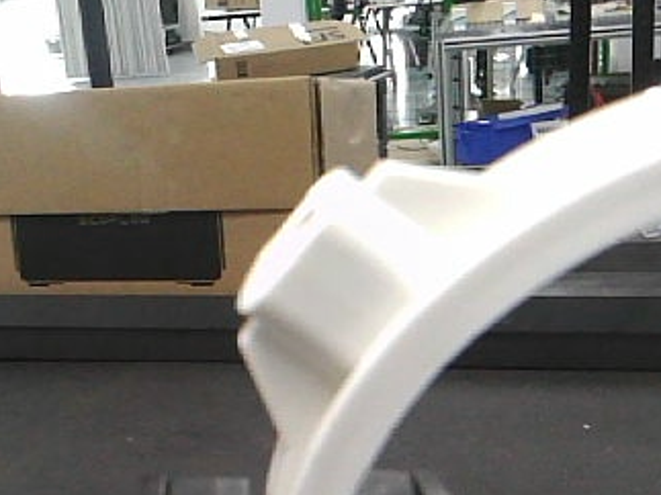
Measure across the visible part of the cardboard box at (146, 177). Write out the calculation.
Physical span ≈ 21.2 cm
Endpoints: (141, 89), (153, 293)
Span in the image = sqrt((153 - 141)^2 + (293 - 89)^2) = 204 px
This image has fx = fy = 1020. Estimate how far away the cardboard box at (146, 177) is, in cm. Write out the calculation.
Distance = focal length * physical span / span in the image = 1020 * 21.2 / 204 = 106.0 cm
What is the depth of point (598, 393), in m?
0.91
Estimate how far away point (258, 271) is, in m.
0.09
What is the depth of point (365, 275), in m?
0.08
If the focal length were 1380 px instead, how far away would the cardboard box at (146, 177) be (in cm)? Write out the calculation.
Distance = focal length * physical span / span in the image = 1380 * 21.2 / 204 = 143.4 cm
